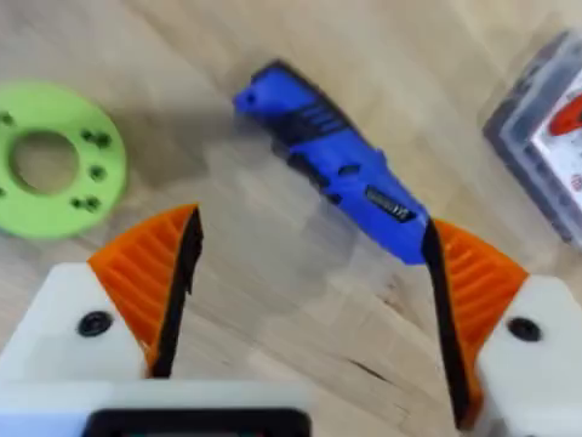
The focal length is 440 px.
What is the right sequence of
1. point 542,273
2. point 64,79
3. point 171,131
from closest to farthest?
point 64,79
point 171,131
point 542,273

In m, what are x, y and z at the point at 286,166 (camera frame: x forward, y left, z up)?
(0.338, 0.003, 0.039)

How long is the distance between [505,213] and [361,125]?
0.189 metres

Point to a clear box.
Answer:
(574,134)

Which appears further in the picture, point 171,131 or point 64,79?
point 171,131

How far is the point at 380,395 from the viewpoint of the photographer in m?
0.411

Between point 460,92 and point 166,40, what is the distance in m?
0.252

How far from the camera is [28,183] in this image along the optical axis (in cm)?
27.3

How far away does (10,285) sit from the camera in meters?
0.282

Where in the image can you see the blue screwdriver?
[335,176]

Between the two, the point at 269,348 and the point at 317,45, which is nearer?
the point at 317,45

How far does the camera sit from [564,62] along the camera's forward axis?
1.254ft

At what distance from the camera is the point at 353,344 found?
391 millimetres

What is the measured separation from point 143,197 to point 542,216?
39.6cm

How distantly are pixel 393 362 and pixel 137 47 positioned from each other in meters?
0.335

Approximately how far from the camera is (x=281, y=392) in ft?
0.313

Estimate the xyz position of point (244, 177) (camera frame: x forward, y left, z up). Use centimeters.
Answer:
(32.7, 3.4, 3.0)

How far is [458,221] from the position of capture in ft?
1.360

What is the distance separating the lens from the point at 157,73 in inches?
11.40
